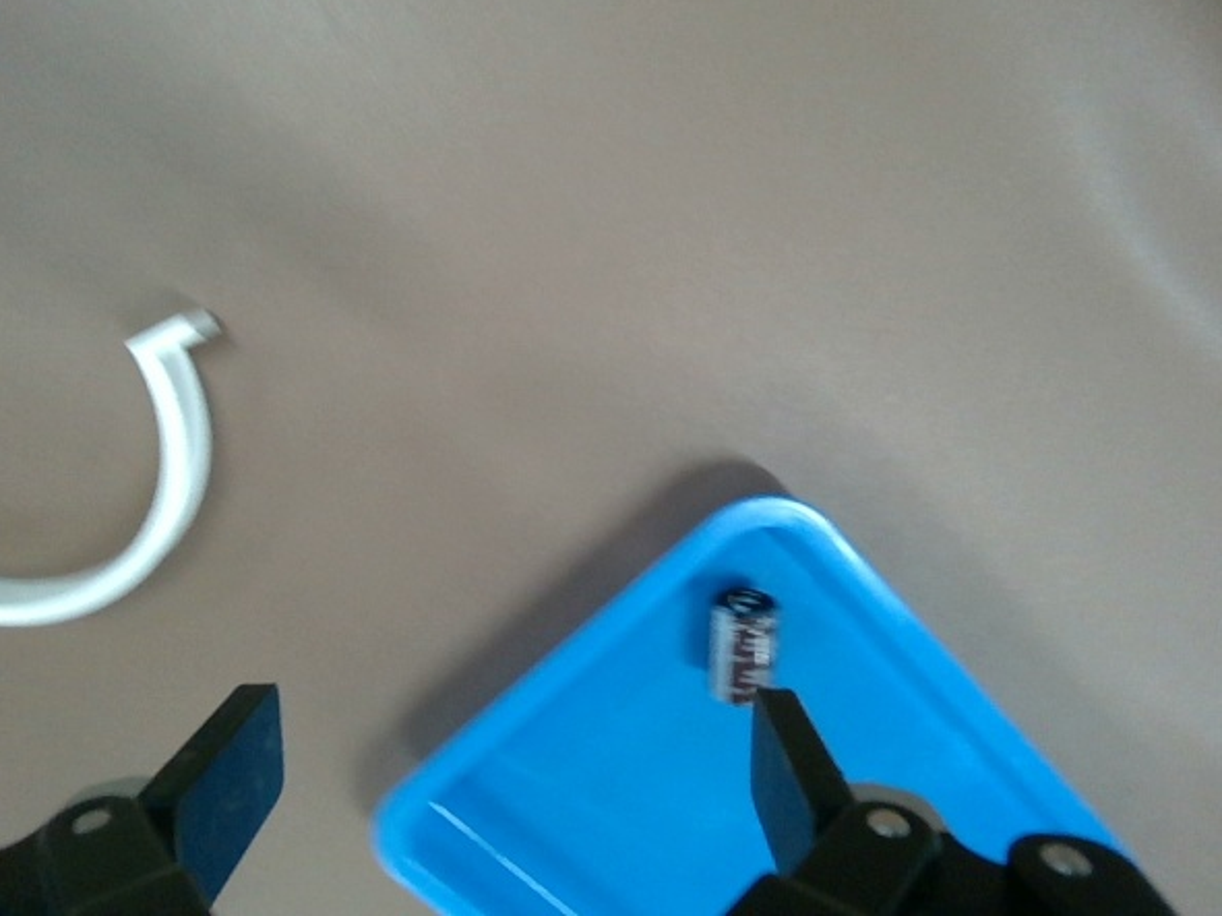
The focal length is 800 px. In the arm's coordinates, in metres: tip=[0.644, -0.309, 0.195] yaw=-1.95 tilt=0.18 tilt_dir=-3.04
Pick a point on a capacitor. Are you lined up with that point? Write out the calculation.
Capacitor: pixel (747, 615)
Spot straight below the gripper: (506, 461)
Gap right in the image ≈ 0.103 m
Gap up in the image ≈ -0.066 m
Image right, in the arm's axes = (cos(yaw), sin(yaw)) = (cos(-1.95), sin(-1.95)) = (-0.370, -0.929)
Image up, in the arm's axes = (-sin(yaw), cos(yaw)) = (0.929, -0.370)
Move = gap right × image right + gap up × image up = 0.103 × (-0.370, -0.929) + (-0.066) × (0.929, -0.370) = (-0.099, -0.071) m
Goal = tip + move = (0.644, -0.309) + (-0.099, -0.071) = (0.545, -0.380) m
Length of the move = √((-0.099)² + (-0.071)²) = 0.122 m
Lined up (within 0.02 m)? 0.122 ≥ 0.02, so no
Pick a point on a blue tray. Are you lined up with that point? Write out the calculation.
Blue tray: pixel (594, 792)
Spot straight below the gripper: (506, 461)
Gap right in the image ≈ 0.038 m
Gap up in the image ≈ -0.176 m
Image right, in the arm's axes = (cos(yaw), sin(yaw)) = (cos(-1.95), sin(-1.95)) = (-0.370, -0.929)
Image up, in the arm's axes = (-sin(yaw), cos(yaw)) = (0.929, -0.370)
Move = gap right × image right + gap up × image up = 0.038 × (-0.370, -0.929) + (-0.176) × (0.929, -0.370) = (-0.178, 0.030) m
Goal = tip + move = (0.644, -0.309) + (-0.178, 0.030) = (0.466, -0.279) m
Length of the move = √((-0.178)² + 0.030²) = 0.181 m
Lined up (within 0.02 m)? 0.181 ≥ 0.02, so no
